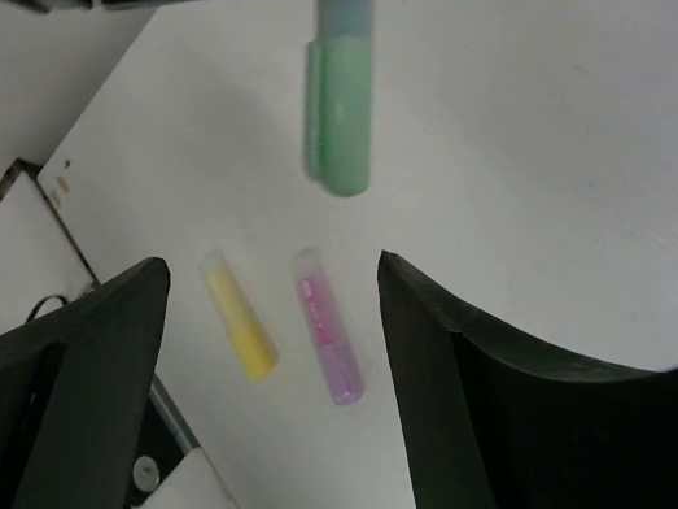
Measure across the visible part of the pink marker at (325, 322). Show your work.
True size ~ 12.1 cm
Endpoints: (302, 252), (351, 401)
Size in pixels = sqrt((351 - 302)**2 + (401 - 252)**2) = 157 px
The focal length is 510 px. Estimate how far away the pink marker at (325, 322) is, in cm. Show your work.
Distance = focal length * true size / size in pixels = 510 * 12.1 / 157 = 39.3 cm
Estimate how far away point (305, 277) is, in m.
0.42
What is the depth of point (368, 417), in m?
0.38
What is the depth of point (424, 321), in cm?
9.7
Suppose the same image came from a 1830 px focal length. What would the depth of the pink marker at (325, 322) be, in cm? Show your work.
Distance = focal length * true size / size in pixels = 1830 * 12.1 / 157 = 141.0 cm
